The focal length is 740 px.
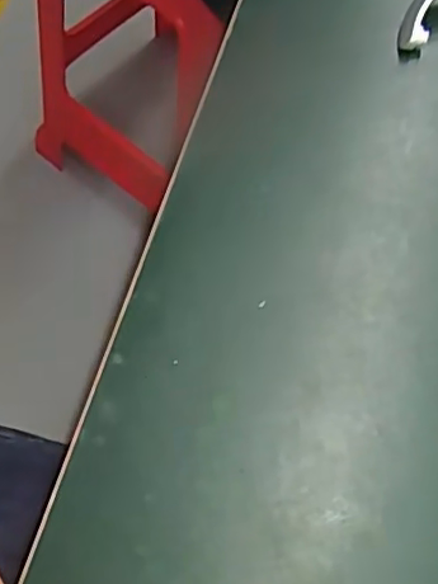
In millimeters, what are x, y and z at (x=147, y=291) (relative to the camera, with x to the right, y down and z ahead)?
(-28, 0, 284)

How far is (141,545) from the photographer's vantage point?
241 millimetres

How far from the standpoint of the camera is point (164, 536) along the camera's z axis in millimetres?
243

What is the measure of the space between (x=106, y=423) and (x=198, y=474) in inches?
1.48

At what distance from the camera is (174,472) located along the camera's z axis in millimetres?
253

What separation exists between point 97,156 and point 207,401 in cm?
96.7

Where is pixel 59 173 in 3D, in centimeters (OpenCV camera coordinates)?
(-26.6, -19.6, 122.5)

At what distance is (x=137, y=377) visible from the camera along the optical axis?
0.27 metres

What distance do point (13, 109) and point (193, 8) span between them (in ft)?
1.75

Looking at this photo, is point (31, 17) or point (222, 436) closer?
point (222, 436)

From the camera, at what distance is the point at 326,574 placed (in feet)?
0.80

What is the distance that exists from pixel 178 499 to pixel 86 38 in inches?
42.95

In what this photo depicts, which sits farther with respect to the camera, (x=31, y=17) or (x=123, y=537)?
(x=31, y=17)

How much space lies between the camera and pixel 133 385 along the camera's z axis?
0.27 meters

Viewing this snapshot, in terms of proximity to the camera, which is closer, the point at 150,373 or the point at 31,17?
the point at 150,373

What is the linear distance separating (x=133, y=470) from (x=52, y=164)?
1.05 m

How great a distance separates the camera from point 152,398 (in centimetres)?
26.4

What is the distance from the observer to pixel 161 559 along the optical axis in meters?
0.24

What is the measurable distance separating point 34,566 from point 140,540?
3.5cm

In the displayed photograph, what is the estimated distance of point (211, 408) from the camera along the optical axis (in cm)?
26.7

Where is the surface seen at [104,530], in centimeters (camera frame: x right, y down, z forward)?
(-3.8, 8.0, 24.1)

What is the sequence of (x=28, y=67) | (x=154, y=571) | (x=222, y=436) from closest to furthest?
(x=154, y=571), (x=222, y=436), (x=28, y=67)

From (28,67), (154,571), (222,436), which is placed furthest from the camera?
(28,67)
